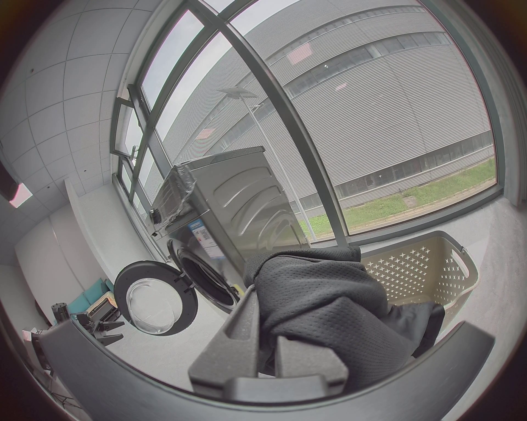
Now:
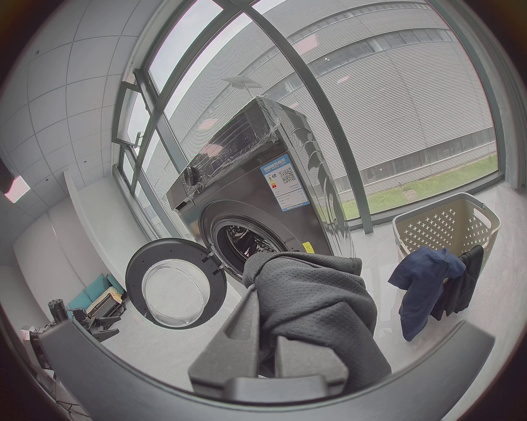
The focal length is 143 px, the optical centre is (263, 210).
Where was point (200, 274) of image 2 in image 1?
[173, 292]
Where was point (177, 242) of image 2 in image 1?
[152, 264]
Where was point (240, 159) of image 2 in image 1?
[175, 215]
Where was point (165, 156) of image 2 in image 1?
[158, 171]
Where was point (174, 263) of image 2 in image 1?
[151, 282]
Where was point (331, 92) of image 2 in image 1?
[305, 111]
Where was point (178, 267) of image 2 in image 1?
[154, 285]
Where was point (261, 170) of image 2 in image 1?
[189, 226]
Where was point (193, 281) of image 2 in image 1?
[167, 297]
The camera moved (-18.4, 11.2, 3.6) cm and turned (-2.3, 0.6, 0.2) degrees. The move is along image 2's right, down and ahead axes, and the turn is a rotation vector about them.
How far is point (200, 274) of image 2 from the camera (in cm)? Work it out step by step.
Same point in image 1: (173, 292)
Lens distortion: too large to triangulate
Estimated depth: about 54.9 cm
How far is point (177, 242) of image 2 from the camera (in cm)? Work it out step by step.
Same point in image 1: (152, 264)
Lens distortion: too large to triangulate
Estimated depth: about 51.6 cm
